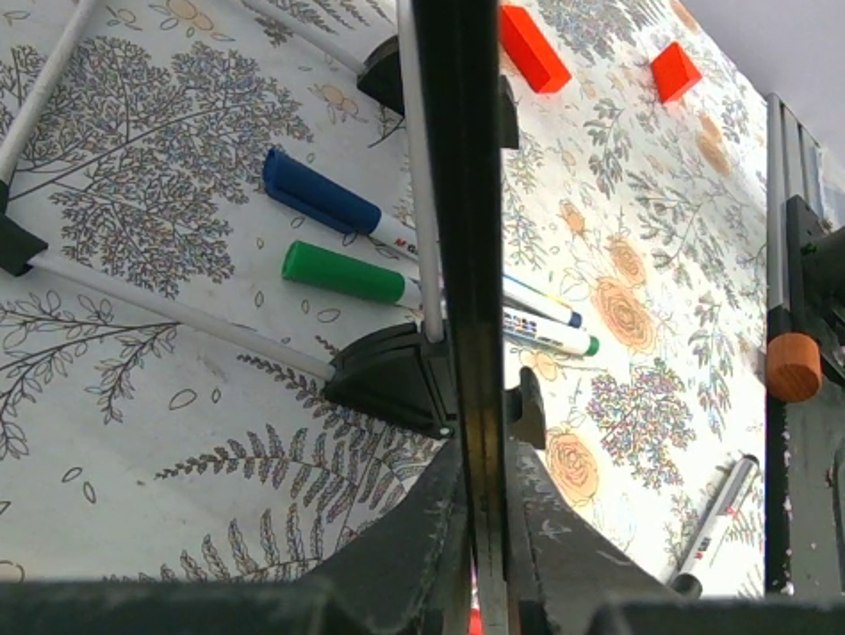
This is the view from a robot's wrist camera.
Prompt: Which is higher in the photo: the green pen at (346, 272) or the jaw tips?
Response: The green pen at (346, 272).

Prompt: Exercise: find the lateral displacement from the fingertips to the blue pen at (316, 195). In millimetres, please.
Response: 58 mm left.

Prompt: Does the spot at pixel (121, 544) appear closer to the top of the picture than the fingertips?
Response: No.

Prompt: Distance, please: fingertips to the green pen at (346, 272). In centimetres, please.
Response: 11.6 cm.

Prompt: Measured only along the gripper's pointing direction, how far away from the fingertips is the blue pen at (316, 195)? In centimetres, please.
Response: 12.4 cm.

